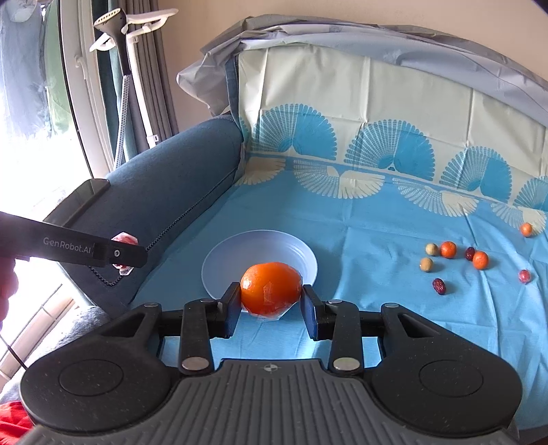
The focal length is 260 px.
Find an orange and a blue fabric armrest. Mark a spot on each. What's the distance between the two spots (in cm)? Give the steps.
Orange: at (271, 286), depth: about 12.7 cm
Blue fabric armrest: at (157, 193), depth: about 47.2 cm
Offset across the image: about 25.1 cm
Depth offset = 47.2 - 12.7 = 34.5 cm
Total distance = sqrt(offset across the image^2 + depth offset^2) = sqrt(25.1^2 + 34.5^2) = 42.7 cm
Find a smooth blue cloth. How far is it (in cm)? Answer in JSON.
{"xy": [368, 243], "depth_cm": 48.8}
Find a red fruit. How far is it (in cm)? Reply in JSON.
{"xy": [438, 284], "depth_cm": 36.8}
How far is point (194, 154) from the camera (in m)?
0.590
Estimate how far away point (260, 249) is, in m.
0.480
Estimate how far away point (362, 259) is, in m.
0.453
